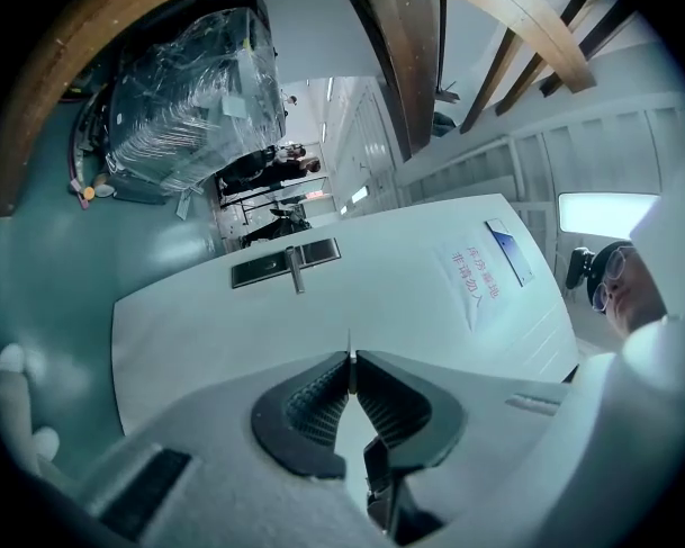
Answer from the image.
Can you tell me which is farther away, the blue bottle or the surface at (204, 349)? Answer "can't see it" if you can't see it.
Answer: can't see it
depth of the surface at (493, 204)
Answer in cm.
Answer: 55.9 centimetres
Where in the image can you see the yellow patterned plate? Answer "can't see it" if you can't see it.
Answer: can't see it
Do you see a paper notice anywhere?
Answer: yes
Please report the distance between the lens and the surface at (269, 120). Answer in cm.
Answer: 59.6 centimetres
